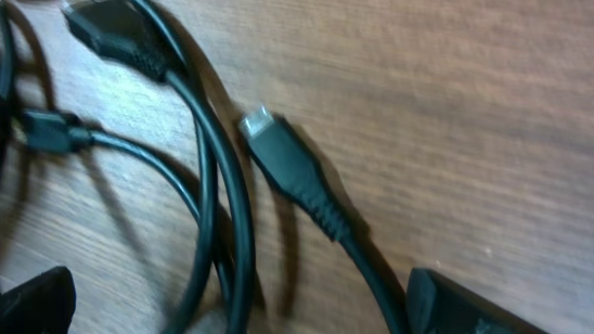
The small plug lies roughly 3.8 cm from the fingertips.
